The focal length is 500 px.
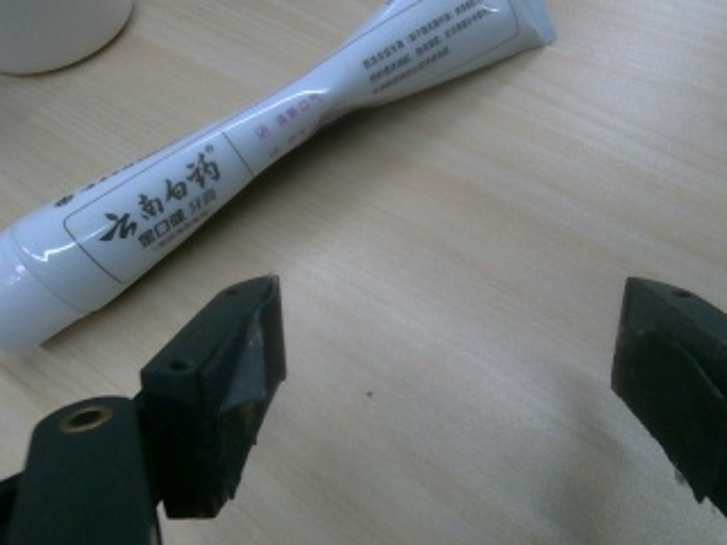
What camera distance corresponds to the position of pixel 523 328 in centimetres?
12.8

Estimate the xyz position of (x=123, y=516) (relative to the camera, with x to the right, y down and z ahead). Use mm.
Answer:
(-23, 24, 50)

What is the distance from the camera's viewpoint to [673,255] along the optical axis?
131mm

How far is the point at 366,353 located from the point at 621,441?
0.215ft

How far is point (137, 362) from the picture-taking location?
0.140 m

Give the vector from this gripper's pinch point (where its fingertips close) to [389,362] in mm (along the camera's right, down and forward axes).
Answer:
(-11, 17, 18)

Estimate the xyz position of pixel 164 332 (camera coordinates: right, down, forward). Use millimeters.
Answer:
(-55, 17, 143)

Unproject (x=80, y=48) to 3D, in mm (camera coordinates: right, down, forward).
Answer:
(-111, -88, 203)

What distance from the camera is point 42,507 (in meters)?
0.052

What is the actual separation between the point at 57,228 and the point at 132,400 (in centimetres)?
7.7

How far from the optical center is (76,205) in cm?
12.8

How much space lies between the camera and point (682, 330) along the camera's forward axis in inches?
2.81

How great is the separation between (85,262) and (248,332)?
2.75 inches

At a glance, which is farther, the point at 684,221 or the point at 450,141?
the point at 450,141

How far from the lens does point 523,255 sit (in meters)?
0.138

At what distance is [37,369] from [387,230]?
10.5 cm

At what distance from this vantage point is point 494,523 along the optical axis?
108 millimetres

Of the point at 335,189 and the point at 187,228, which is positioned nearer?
the point at 187,228

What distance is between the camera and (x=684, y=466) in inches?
2.79

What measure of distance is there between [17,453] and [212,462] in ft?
0.312

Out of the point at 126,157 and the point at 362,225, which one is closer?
the point at 362,225

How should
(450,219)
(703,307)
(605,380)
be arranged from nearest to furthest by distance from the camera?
(703,307), (605,380), (450,219)

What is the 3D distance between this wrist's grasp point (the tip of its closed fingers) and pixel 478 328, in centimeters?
2.4

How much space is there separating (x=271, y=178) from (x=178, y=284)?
1.77 inches

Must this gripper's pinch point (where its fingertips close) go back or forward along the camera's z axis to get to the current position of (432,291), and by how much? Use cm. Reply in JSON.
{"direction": "forward", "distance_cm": 2.6}

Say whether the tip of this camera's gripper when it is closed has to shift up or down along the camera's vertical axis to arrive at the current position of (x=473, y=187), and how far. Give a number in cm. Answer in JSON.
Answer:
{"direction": "up", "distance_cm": 3.3}

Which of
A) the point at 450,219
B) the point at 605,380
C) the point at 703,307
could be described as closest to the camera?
the point at 703,307
